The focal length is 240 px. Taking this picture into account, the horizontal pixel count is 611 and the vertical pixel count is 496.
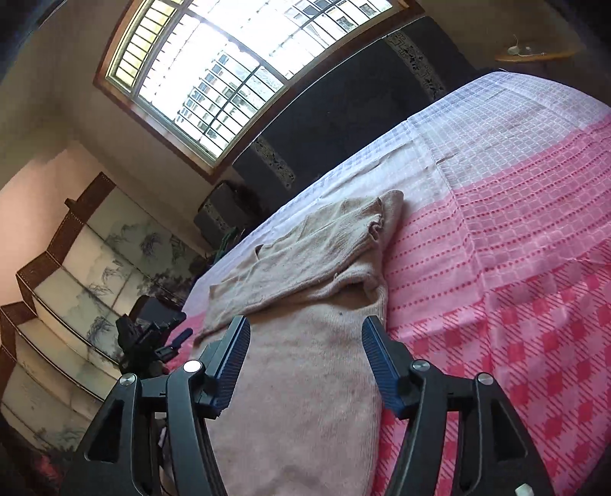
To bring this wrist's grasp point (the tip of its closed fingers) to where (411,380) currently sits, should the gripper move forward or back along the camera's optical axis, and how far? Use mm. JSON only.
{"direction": "back", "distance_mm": 60}

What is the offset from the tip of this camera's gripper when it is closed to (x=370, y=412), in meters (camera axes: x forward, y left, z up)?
(0.009, -0.046, -0.073)

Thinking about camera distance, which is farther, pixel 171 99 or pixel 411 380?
pixel 171 99

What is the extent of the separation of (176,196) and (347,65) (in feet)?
5.769

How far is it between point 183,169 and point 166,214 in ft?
1.777

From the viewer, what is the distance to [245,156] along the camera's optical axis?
138.1 centimetres

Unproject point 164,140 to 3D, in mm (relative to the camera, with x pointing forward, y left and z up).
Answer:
(1474, 1124, 959)

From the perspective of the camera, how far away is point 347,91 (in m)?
0.918

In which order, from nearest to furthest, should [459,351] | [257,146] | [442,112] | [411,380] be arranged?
[411,380]
[459,351]
[442,112]
[257,146]

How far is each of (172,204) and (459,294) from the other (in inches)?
91.70

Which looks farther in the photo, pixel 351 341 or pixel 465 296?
pixel 351 341

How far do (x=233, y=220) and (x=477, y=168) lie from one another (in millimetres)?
1675

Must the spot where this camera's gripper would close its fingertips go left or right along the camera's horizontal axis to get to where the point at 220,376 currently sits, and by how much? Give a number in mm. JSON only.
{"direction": "left", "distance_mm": 32}

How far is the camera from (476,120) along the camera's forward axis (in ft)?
0.769

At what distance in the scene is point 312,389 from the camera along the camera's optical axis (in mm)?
190

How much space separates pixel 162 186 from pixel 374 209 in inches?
85.33

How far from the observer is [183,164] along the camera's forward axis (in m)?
1.632

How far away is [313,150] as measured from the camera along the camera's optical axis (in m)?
1.195

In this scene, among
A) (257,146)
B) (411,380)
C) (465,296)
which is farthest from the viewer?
(257,146)

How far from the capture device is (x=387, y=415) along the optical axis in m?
0.129

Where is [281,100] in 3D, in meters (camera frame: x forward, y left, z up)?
(1.197, 0.141, 0.969)

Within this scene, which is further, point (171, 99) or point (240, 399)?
point (171, 99)

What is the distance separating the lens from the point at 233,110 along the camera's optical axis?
148.5cm

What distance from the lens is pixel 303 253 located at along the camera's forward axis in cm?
33.2

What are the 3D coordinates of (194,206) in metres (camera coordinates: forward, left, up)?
(1.941, 0.994, 0.478)

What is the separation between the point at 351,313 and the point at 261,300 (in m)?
0.162

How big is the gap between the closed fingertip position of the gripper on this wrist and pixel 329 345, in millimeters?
96
